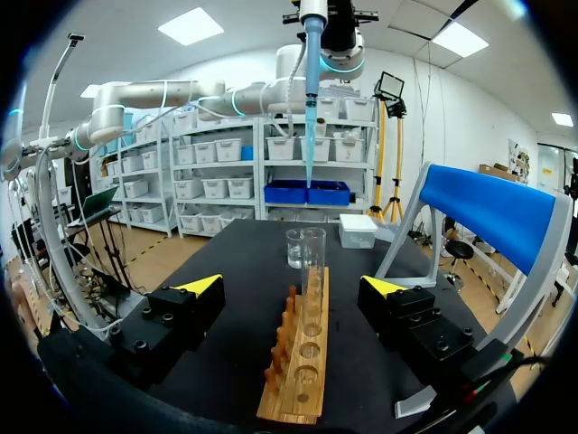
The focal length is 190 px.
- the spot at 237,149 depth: 1.82 m
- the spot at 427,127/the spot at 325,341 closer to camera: The spot at 325,341
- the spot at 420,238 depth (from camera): 2.18 m
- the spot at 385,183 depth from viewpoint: 2.22 m
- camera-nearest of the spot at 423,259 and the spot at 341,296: The spot at 341,296
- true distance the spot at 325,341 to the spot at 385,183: 2.40 m
